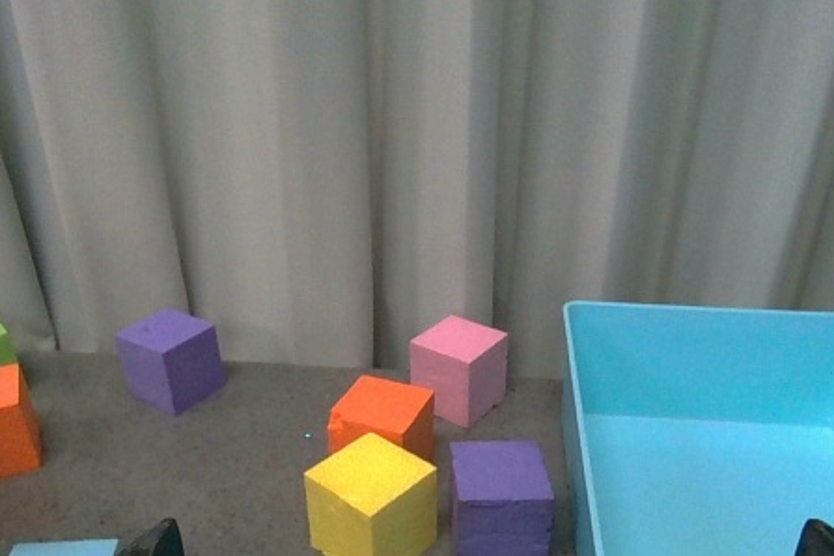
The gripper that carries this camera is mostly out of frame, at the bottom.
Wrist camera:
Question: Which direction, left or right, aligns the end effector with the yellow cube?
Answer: left

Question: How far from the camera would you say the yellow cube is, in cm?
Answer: 44.1 centimetres

